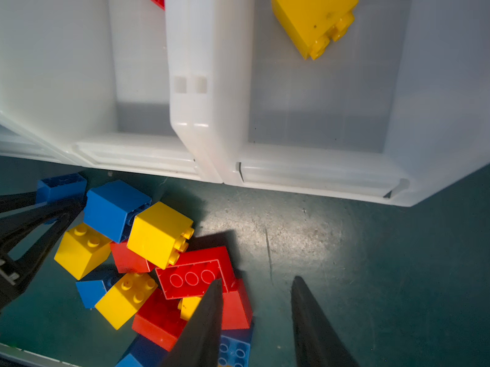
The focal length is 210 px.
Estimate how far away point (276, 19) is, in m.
0.147
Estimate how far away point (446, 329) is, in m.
0.172
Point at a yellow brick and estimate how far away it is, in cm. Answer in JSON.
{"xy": [161, 228], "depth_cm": 17.2}
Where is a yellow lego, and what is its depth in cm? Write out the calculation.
Pixel: (85, 249)
Edges: (64, 234), (99, 264)
Size in the image = √((99 - 64)² + (264 - 234)²) = 46 px
Physical size ≈ 4.1 cm
Depth = focal length × physical size / size in the image = 210 × 4.1 / 46 = 18.7 cm
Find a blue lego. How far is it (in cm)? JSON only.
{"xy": [116, 201], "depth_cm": 17.7}
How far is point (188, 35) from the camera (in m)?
0.087
